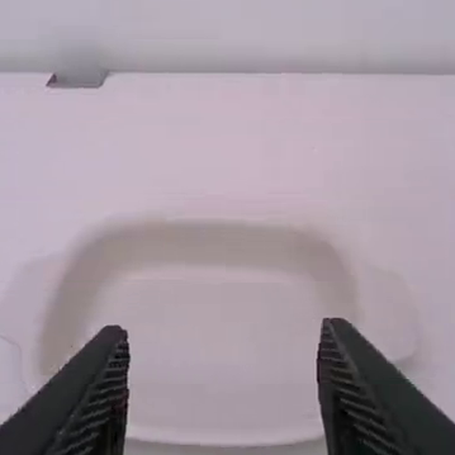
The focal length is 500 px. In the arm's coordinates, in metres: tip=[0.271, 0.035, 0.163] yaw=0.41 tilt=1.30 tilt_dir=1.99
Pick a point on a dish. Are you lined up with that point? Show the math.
Dish: at (208, 326)
Where the gripper would land if lowered straight down: below the picture
Gap right in the picture ≈ -0.021 m
Gap up in the picture ≈ 0.124 m
Picture right, in the arm's axes = (cos(yaw), sin(yaw)) = (cos(0.41), sin(0.41)) = (0.917, 0.399)
Picture up, in the arm's axes = (-sin(yaw), cos(yaw)) = (-0.399, 0.917)
Move = gap right × picture right + gap up × picture up = -0.021 × (0.917, 0.399) + 0.124 × (-0.399, 0.917) = (-0.069, 0.105) m
Goal = tip + move = (0.271, 0.035) + (-0.069, 0.105) = (0.202, 0.140) m
Length of the move = √((-0.069)² + 0.105²) = 0.126 m
Lined up (within 0.02 m)? 0.126 ≥ 0.02, so no
